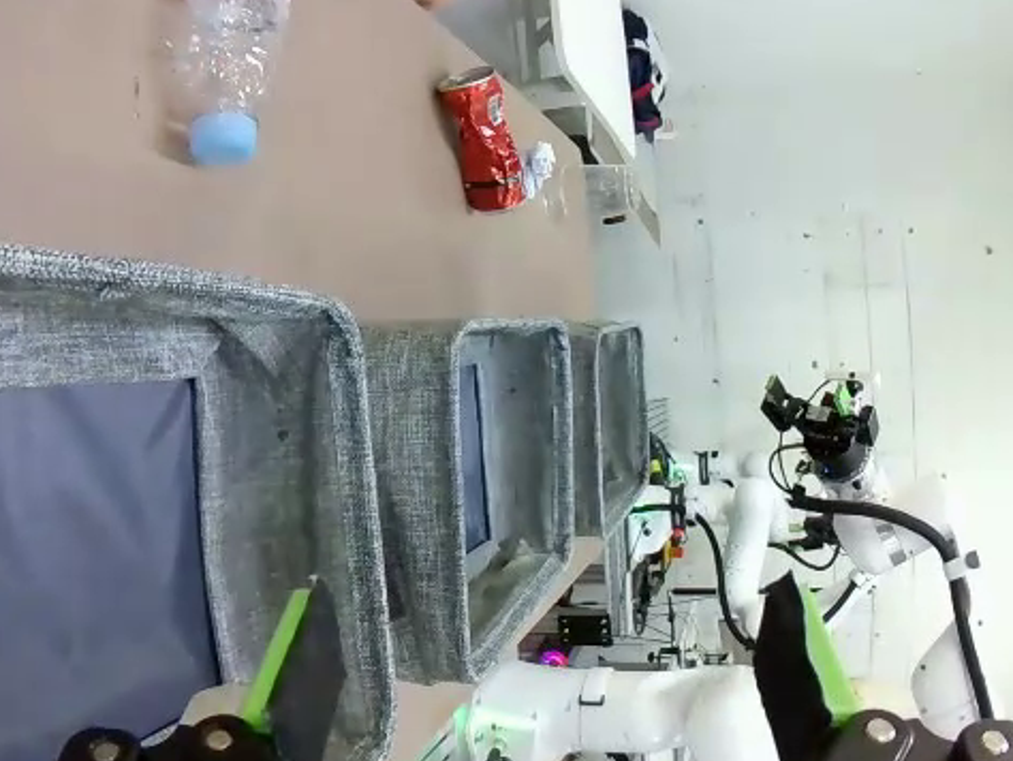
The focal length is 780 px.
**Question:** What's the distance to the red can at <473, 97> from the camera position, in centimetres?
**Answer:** Around 61.3cm.

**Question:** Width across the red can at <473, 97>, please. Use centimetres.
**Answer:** Around 4.7cm.

